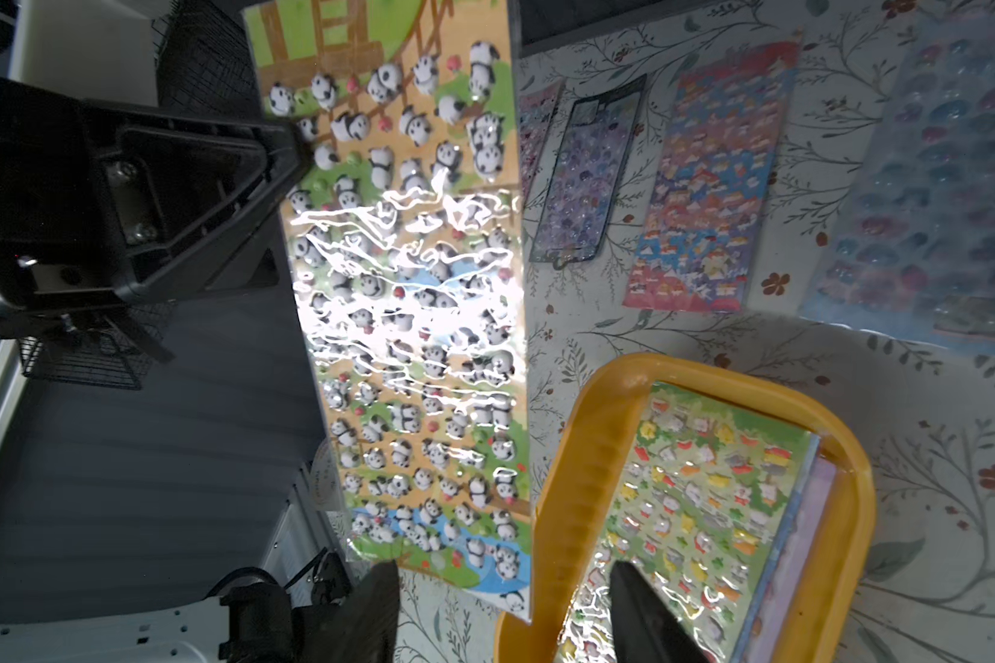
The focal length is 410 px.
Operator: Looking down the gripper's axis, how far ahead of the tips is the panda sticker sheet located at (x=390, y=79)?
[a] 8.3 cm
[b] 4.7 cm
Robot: [a]
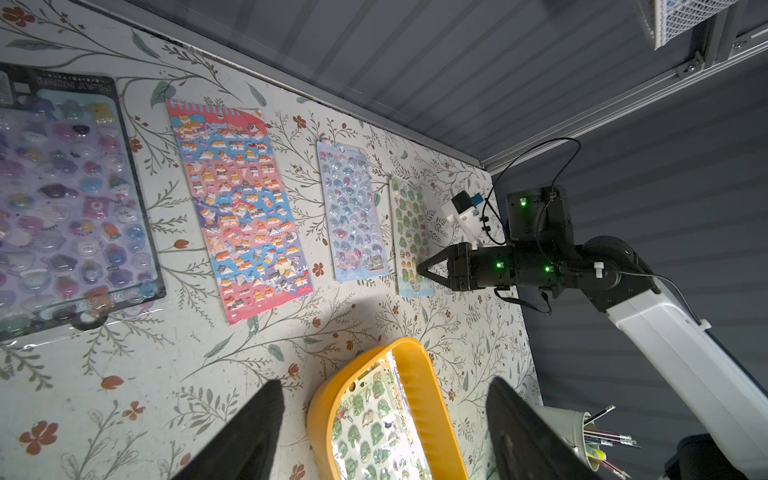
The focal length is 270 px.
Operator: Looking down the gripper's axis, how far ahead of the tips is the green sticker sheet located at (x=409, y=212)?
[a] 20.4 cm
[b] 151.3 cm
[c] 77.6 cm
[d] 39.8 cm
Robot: [d]
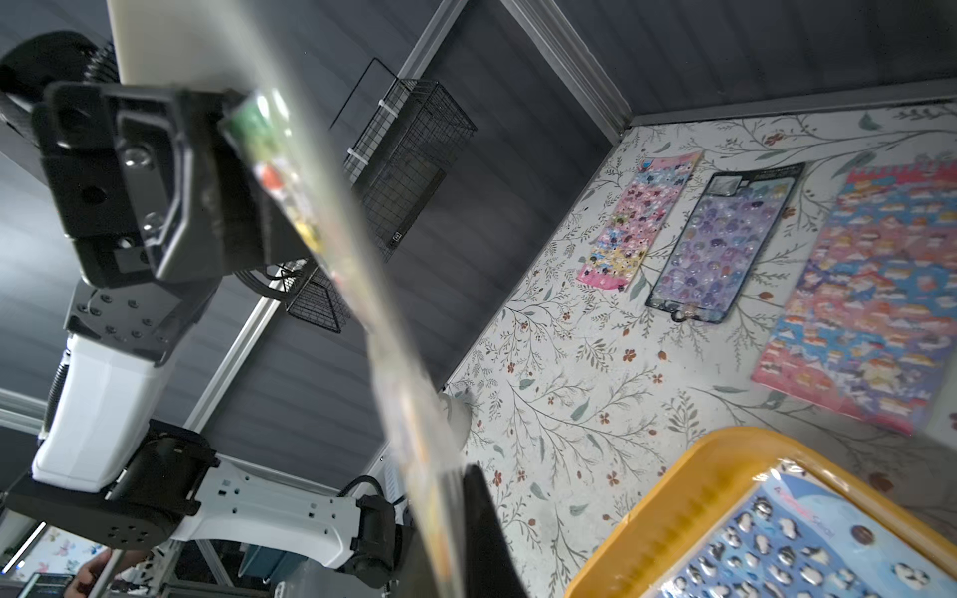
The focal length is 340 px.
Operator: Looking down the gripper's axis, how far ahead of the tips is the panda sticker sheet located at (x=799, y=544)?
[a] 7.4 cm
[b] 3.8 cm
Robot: [a]
